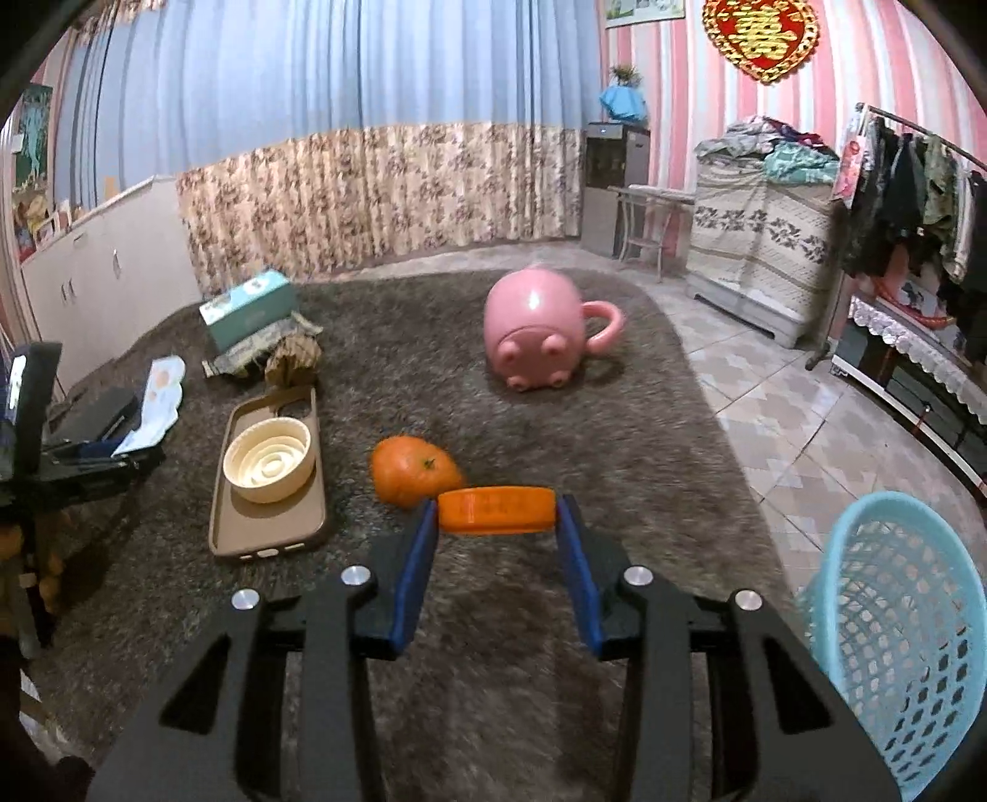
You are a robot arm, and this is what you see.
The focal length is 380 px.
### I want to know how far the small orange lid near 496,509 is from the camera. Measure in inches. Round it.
4 inches from the camera.

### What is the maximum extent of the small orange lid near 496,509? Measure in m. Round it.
I'd say 0.04 meters.

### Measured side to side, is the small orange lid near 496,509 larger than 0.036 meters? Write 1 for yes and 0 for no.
0

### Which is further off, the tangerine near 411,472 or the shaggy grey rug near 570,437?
The shaggy grey rug is deeper.

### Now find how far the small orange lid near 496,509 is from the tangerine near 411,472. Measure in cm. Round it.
My estimate is 8 centimeters.

